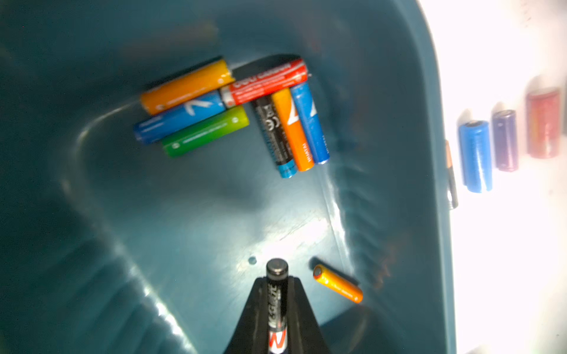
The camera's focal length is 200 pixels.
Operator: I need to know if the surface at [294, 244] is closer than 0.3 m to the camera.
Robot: yes
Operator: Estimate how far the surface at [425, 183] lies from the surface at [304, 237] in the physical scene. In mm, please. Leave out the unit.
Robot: 82
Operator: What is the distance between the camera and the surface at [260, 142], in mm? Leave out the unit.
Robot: 116
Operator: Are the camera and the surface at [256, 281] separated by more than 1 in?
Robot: yes
